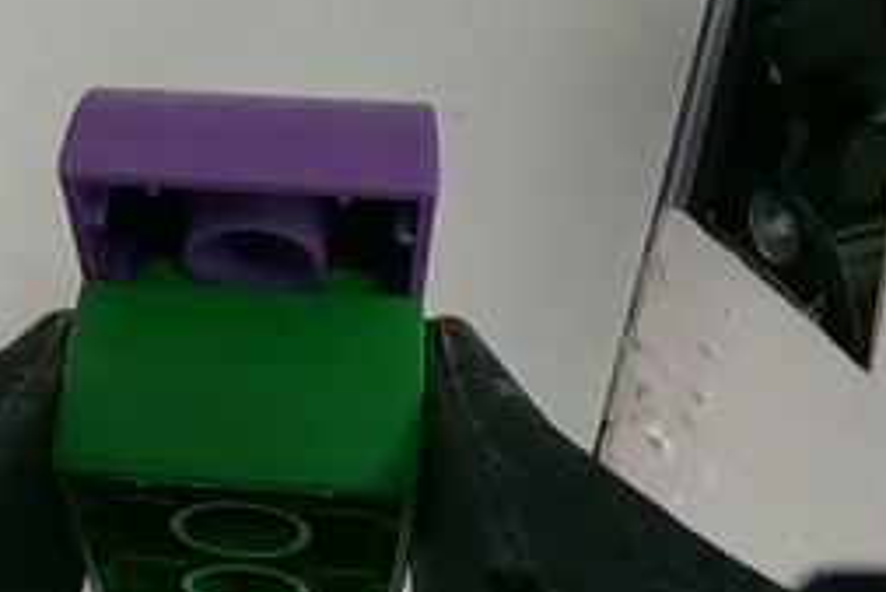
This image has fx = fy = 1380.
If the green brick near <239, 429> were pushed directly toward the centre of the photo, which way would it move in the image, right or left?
right
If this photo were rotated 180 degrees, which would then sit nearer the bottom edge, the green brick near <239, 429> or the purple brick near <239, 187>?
the purple brick
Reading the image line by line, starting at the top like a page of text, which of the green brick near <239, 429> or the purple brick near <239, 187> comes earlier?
the purple brick
